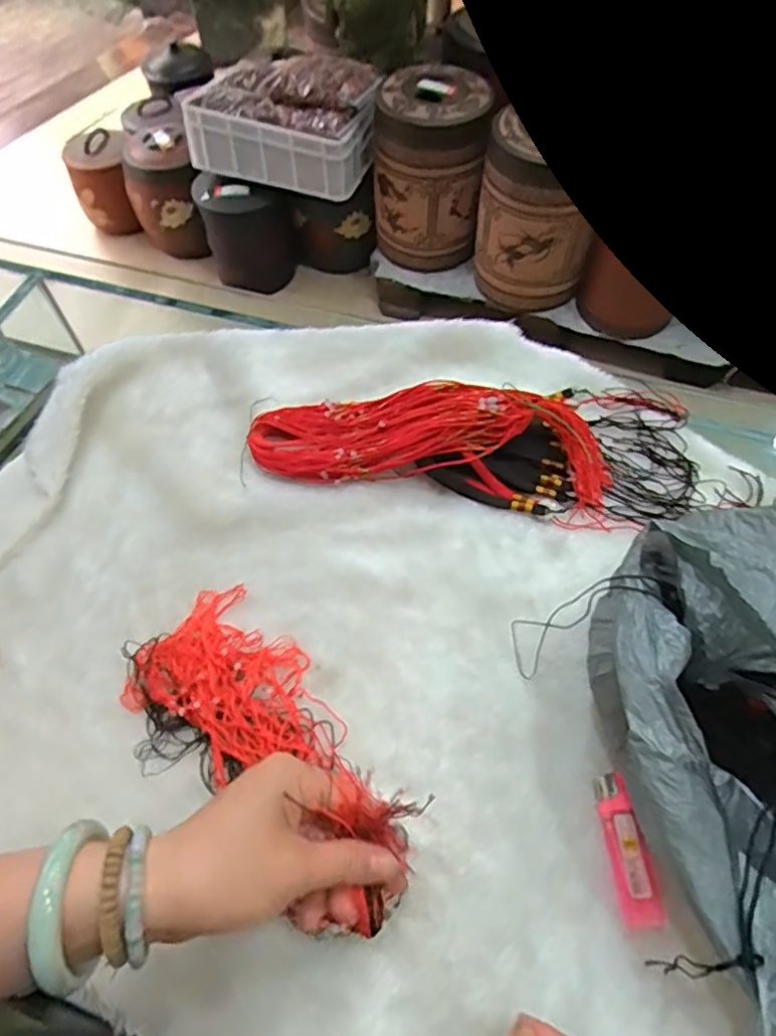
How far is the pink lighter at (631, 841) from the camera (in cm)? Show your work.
Edge pixels: (607, 774), (646, 930)
Physical size ~ 9.4 cm
Size in pixels = sqrt((646 - 607)**2 + (930 - 774)**2) = 161 px
Focal length ~ 620 px
Distance from the camera = focal length * physical size / size in pixels = 620 * 9.4 / 161 = 36.2 cm
